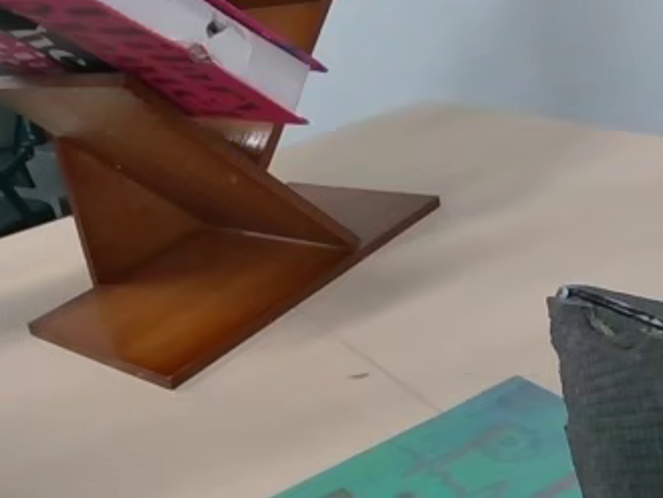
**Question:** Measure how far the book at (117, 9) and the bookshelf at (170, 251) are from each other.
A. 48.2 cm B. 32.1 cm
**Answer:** B

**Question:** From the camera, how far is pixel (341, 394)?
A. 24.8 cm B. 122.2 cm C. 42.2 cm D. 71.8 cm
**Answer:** C

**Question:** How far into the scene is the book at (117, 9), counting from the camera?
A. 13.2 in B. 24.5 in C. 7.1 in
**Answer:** A

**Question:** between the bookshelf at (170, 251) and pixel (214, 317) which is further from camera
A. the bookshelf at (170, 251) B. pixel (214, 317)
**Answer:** A

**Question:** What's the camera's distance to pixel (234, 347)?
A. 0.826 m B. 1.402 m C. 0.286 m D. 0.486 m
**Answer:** D

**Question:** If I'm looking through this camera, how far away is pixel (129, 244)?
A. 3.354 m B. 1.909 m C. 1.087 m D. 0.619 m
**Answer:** D

